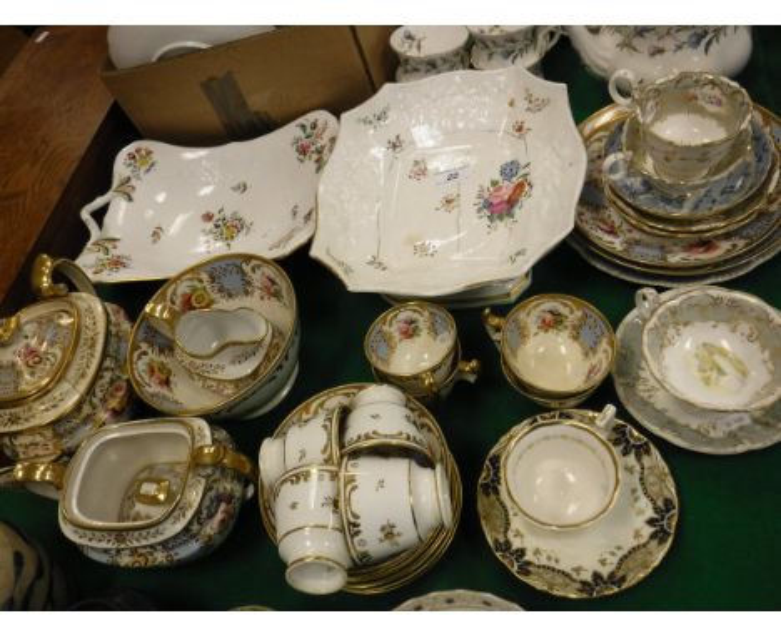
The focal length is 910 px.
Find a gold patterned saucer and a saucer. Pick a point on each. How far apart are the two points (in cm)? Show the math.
Gold patterned saucer: at (409, 556), depth ≈ 64.6 cm
Saucer: at (594, 543), depth ≈ 64.8 cm
Gap across the image ≈ 13.2 cm
Depth gap = 64.8 − 64.6 = 0.2 cm
Total distance = √(gap across the image² + depth gap²) = √(13.2² + 0.2²) = 13.2 cm
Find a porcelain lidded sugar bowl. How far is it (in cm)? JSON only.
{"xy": [147, 491], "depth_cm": 69.5}
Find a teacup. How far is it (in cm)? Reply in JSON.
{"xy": [688, 122], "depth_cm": 76.1}
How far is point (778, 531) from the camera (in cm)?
64.6
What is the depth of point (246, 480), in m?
0.701
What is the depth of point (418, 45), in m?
0.891
